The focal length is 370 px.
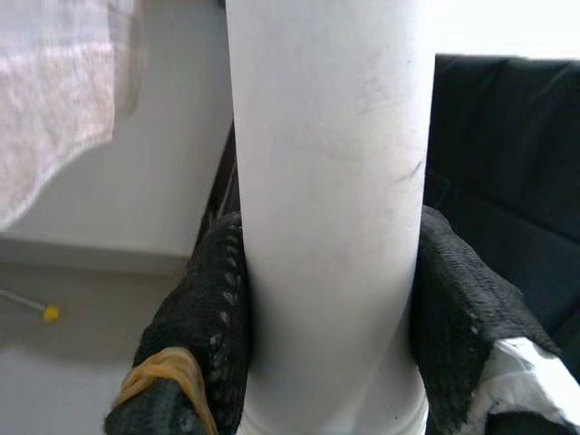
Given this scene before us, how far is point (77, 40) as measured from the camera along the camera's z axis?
0.326 metres

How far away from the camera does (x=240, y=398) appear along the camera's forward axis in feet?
0.217

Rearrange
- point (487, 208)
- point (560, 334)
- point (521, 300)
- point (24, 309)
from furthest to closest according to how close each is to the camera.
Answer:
1. point (24, 309)
2. point (487, 208)
3. point (560, 334)
4. point (521, 300)

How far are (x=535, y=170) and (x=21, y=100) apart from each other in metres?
0.487

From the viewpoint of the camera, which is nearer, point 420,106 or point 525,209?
point 420,106

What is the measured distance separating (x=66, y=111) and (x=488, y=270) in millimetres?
374

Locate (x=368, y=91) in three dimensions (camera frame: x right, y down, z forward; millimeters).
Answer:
(12, -19, 56)

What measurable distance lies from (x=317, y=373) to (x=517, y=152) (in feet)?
1.503

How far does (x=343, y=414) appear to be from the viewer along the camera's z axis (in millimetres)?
73

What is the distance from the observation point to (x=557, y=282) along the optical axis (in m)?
0.362

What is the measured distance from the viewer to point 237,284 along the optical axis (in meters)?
0.068

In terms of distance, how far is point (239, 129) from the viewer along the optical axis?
0.067 metres

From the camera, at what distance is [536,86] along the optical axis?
42.4 cm

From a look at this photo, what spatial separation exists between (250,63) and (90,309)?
92.2 centimetres

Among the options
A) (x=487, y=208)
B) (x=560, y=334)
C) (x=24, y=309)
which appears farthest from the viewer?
(x=24, y=309)

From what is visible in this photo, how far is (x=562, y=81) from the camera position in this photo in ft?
1.306

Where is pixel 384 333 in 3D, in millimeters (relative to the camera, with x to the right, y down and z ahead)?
(18, 23, 69)

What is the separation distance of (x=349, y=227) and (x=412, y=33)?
32 mm

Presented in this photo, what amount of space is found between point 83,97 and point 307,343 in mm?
384

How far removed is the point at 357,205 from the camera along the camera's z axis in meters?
0.060

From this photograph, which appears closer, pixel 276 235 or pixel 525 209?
pixel 276 235

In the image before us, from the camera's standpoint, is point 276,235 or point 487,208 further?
point 487,208

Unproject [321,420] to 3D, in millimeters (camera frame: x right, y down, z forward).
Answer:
(7, 42, 74)
